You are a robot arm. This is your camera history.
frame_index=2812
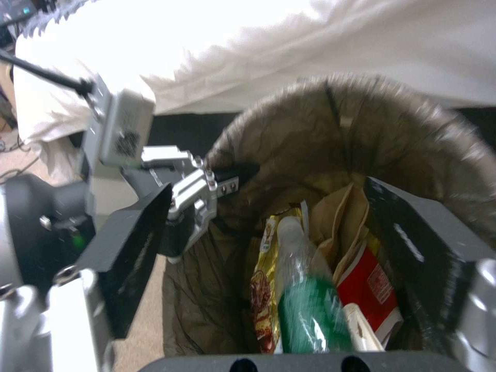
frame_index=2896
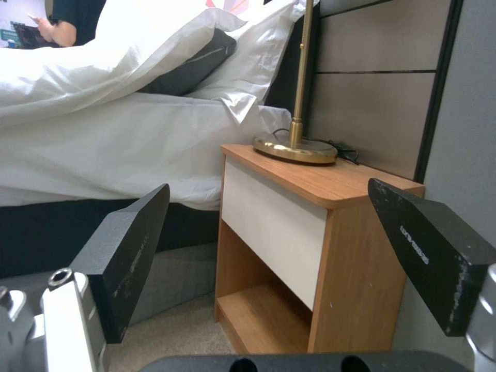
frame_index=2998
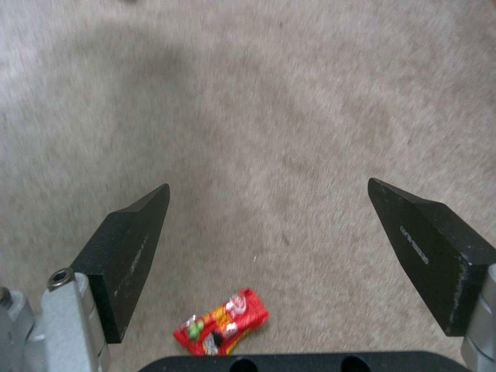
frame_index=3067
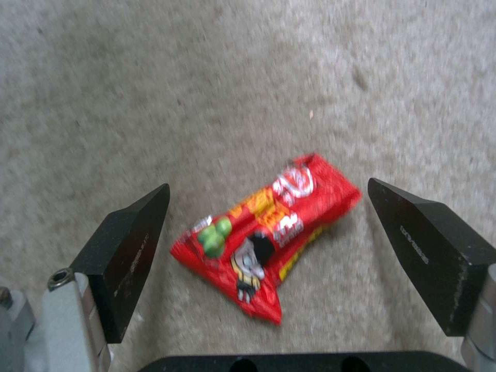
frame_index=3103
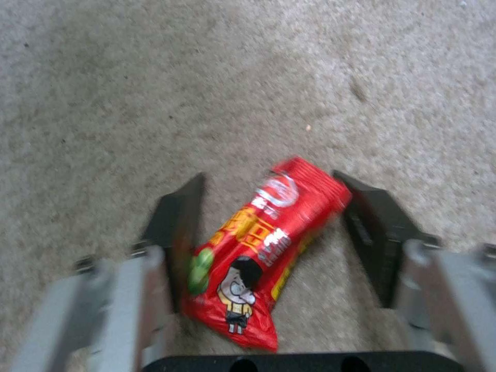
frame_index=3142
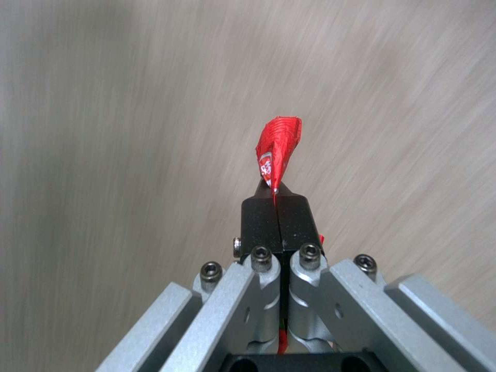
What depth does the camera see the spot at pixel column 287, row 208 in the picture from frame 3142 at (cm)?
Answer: 12.7
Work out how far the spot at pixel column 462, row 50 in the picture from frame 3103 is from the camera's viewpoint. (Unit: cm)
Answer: 17.5
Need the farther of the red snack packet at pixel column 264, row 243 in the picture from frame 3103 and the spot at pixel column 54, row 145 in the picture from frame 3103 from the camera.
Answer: spot at pixel column 54, row 145 in the picture from frame 3103
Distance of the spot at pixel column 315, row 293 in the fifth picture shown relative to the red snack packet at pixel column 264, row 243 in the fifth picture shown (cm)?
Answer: 3.6
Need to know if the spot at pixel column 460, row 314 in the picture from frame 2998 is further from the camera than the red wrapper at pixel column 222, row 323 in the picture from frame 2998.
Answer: No.
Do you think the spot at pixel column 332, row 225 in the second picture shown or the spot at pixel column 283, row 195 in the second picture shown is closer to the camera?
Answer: spot at pixel column 332, row 225 in the second picture shown
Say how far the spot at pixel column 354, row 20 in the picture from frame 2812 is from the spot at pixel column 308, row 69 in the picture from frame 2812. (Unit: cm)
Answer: 9.7
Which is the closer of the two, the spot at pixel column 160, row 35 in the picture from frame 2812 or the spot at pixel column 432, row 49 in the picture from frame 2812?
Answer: spot at pixel column 432, row 49 in the picture from frame 2812
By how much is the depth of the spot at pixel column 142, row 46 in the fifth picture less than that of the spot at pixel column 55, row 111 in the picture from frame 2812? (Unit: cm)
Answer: 54.3
